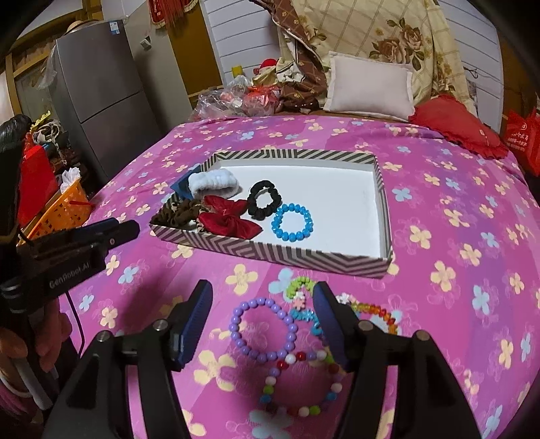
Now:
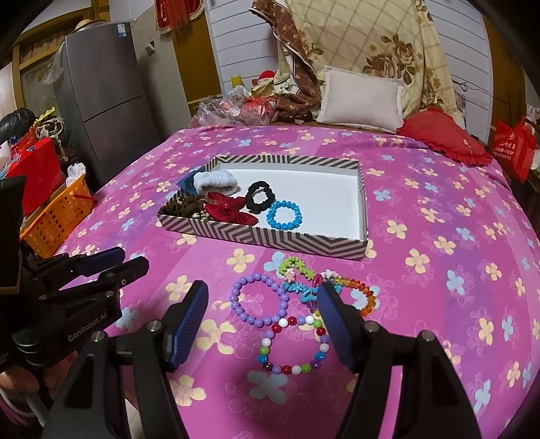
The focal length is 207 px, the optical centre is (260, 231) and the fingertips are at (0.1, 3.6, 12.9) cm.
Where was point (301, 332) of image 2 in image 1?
[311, 369]
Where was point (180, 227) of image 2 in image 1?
[174, 238]
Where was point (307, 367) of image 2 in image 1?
[316, 409]
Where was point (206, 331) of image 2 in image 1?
[203, 363]
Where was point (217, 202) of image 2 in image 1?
[214, 209]
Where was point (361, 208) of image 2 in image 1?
[382, 214]
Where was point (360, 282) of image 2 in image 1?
[380, 307]
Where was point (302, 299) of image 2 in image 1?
[313, 330]
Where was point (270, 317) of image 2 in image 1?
[275, 352]
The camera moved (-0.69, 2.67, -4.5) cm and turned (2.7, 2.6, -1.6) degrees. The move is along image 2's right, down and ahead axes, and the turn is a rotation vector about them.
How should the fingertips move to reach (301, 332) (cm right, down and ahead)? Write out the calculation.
Match in image 1: (311, 369)
Lens distortion: too large to triangulate
Estimated depth ≈ 19.0 cm
Right of the camera ≈ 4.2 cm
Down from the camera ≈ 10.3 cm
From the fingertips = (right, down, depth) - fingertips = (4.2, 10.3, 19.0) - (0.1, 3.6, 12.9) = (4.1, 6.7, 6.1) cm
Between the fingers? no
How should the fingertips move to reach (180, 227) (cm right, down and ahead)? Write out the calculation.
Match in image 1: (174, 238)
Lens distortion: small
Corrected for the turn = (174, 238) rotated by (-2.7, -2.6, 1.6) degrees = (162, 245)
Parallax in x = 162 - 180 = -18 px
Pixels from centre = 162 - 260 = -98 px
Depth = (focal length × move right - pixels from centre × move ahead) / parallax = (207 × (-0.69) - (-98) × (-4.5)) / (-18) = (-142.83 - 441) / (-18) = -583.83 / (-18) = 32.4 cm
Right of the camera ≈ -13.3 cm
Down from the camera ≈ -0.6 cm
From the fingertips = (right, down, depth) - fingertips = (-13.3, -0.6, 32.4) - (0.1, 3.6, 12.9) = (-13.4, -4.2, 19.5) cm
Between the fingers? no
